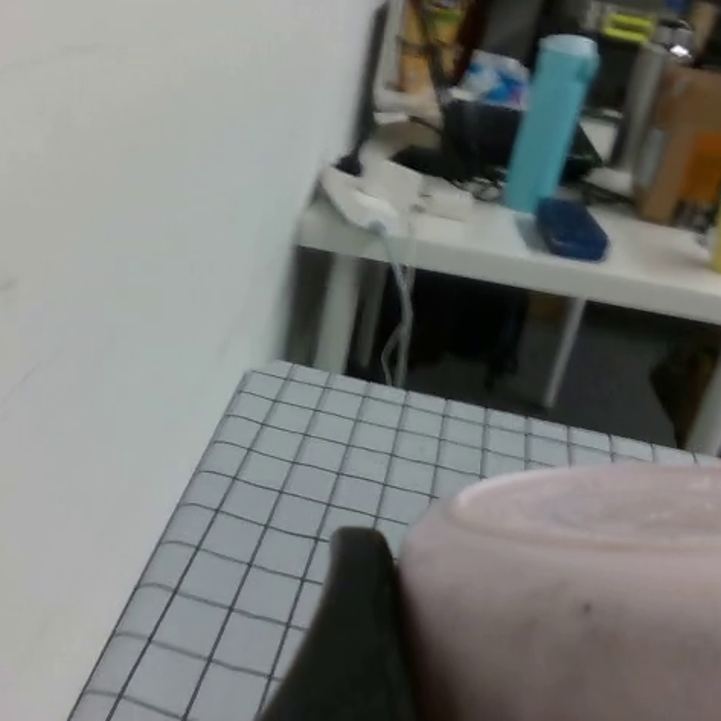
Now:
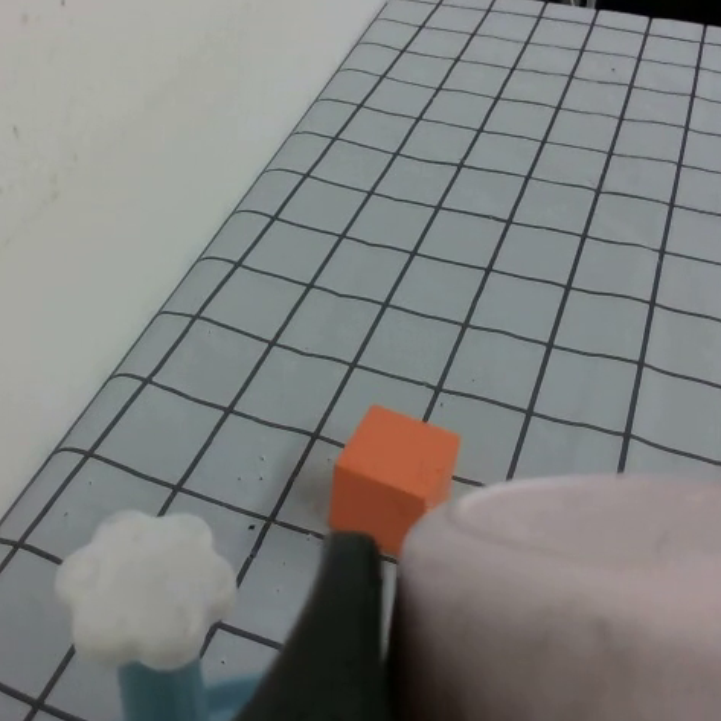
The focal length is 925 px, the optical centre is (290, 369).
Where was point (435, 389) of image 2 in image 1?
out of view
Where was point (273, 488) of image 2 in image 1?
out of view
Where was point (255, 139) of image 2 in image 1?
[158, 524]
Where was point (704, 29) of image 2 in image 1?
[485, 411]
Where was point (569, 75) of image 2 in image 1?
[391, 452]
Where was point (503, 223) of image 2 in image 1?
hidden
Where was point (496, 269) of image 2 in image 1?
hidden
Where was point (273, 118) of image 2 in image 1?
[170, 501]
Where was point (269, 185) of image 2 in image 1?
[166, 558]
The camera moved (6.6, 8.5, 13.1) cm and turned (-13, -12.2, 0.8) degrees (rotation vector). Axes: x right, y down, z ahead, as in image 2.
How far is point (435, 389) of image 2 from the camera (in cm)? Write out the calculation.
Same point in image 1: out of view, so can't triangulate
Depth ~ 41.0 cm
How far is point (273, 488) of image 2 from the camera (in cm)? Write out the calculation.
Same point in image 1: out of view, so can't triangulate
Depth ~ 37.2 cm
